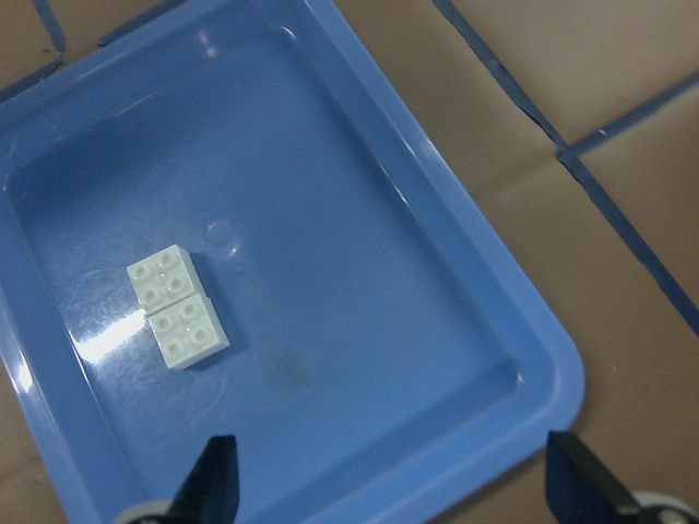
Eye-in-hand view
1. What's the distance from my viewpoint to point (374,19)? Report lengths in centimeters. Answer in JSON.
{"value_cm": 34.3}
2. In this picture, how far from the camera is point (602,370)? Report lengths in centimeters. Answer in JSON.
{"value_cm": 27.9}
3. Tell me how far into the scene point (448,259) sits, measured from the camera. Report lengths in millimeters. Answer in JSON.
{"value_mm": 296}
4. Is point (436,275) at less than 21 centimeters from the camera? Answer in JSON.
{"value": false}
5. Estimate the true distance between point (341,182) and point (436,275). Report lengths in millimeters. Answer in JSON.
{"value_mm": 82}
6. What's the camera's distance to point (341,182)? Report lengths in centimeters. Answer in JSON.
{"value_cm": 31.5}
